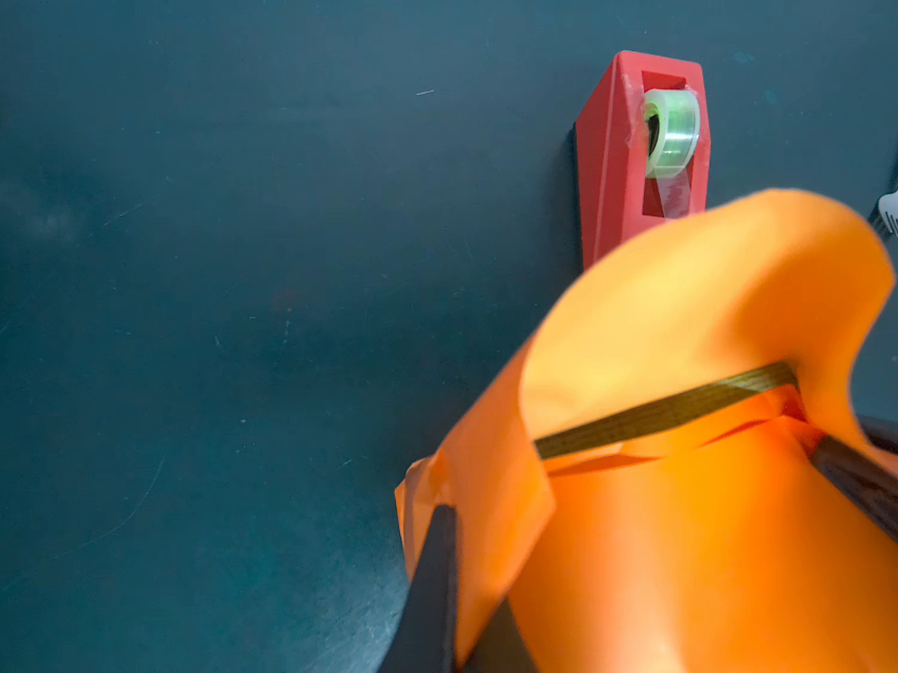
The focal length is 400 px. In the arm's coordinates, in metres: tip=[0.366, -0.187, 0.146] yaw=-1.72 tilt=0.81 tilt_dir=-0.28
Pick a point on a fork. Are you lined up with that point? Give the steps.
Fork: pixel (885, 220)
Going straight down, the gripper lands at: (414, 488)
Offset right in the picture ≈ 0.377 m
Offset up in the picture ≈ 0.181 m
Picture right, in the arm's axes = (cos(yaw), sin(yaw)) = (cos(-1.72), sin(-1.72)) = (-0.149, -0.989)
Picture up, in the arm's axes = (-sin(yaw), cos(yaw)) = (0.989, -0.149)
Move = offset right * picture right + offset up * picture up = 0.377 * (-0.149, -0.989) + 0.181 * (0.989, -0.149) = (0.123, -0.400) m
New position = tip + move = (0.366, -0.187) + (0.123, -0.400) = (0.489, -0.587) m
Distance to move = sqrt(0.123^2 + (-0.400)^2) = 0.418 m
Lined up (within 0.02 m)? 0.418 >= 0.02, so no
